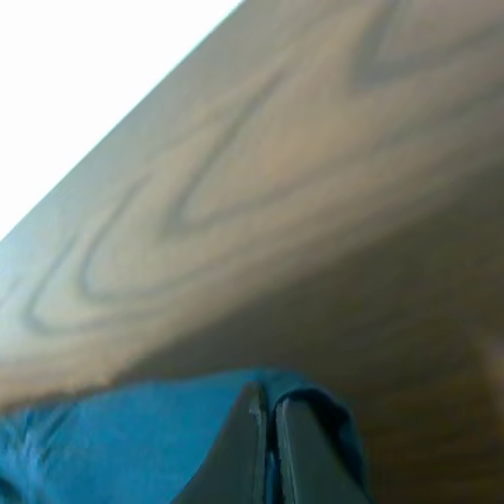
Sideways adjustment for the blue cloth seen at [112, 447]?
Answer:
Roughly 8.3 centimeters to the left for the blue cloth.
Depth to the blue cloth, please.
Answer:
About 23.9 centimeters.
